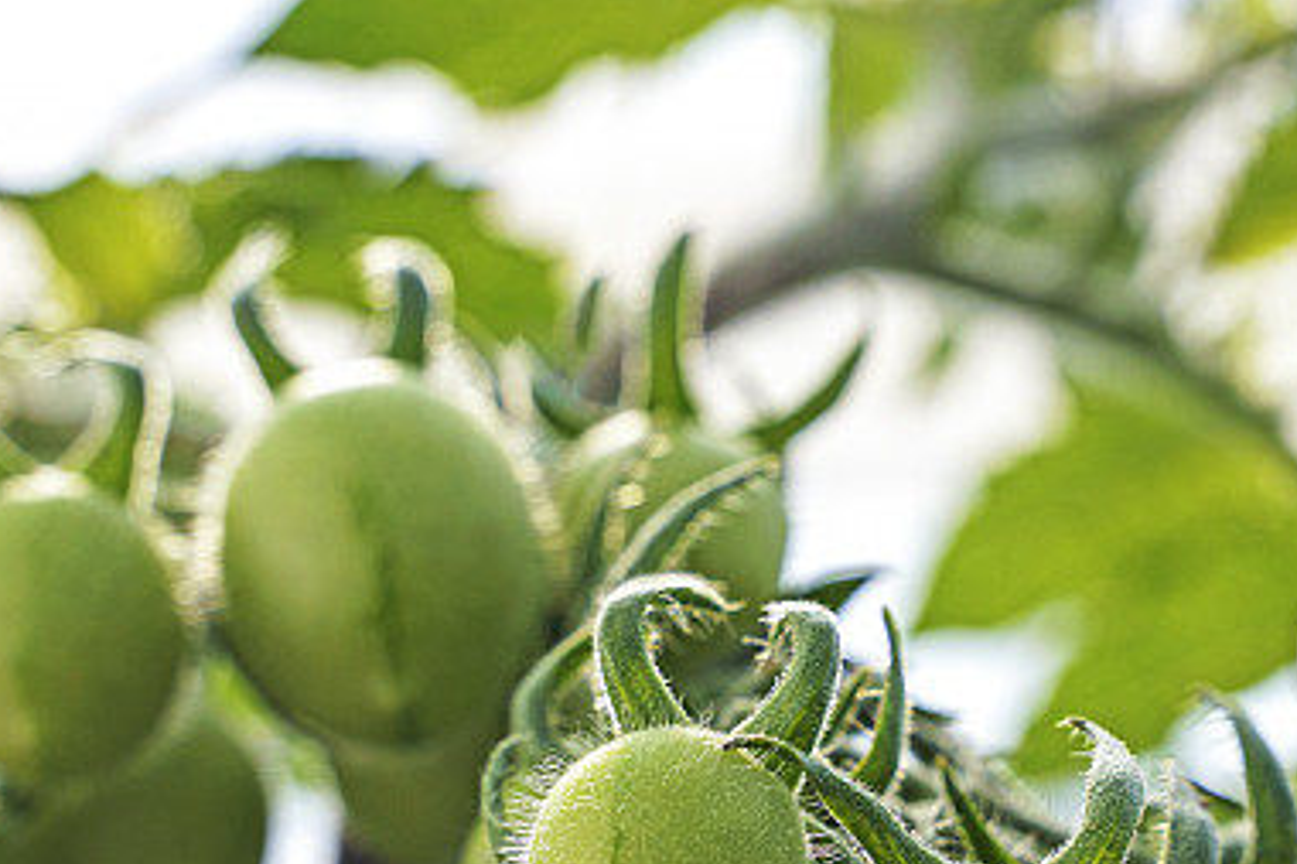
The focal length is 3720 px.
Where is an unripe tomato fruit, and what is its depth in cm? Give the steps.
Pixel: (380, 561)
Opposite edges: (336, 373), (421, 739)
Apparent size = sqrt((421 - 336)**2 + (739 - 373)**2) = 376 px
Physical size ~ 2.6 cm
Depth = focal length * physical size / apparent size = 3720 * 2.6 / 376 = 25.7 cm
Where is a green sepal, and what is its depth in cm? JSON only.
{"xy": [1264, 838], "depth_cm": 23.1}
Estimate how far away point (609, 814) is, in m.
0.216
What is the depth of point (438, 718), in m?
0.263
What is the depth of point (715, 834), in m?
0.215
